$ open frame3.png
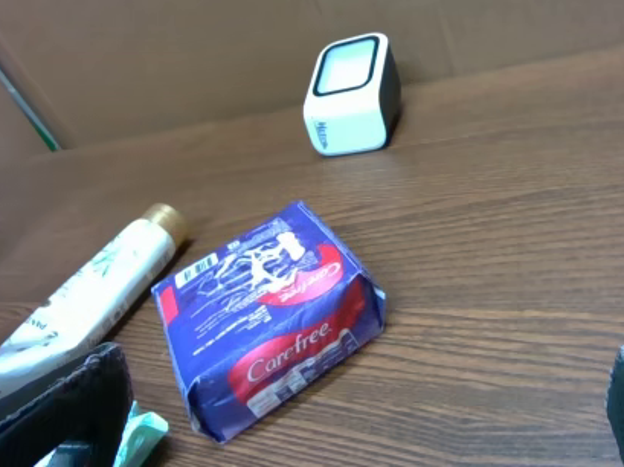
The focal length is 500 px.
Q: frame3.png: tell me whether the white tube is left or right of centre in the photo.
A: Left.
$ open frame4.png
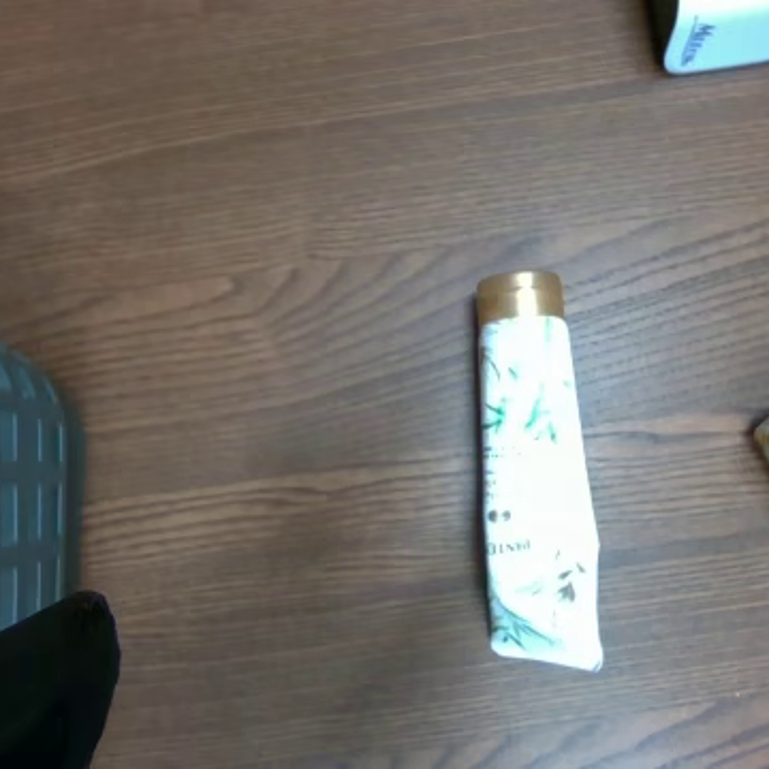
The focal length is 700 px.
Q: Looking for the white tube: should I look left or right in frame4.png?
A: Right.
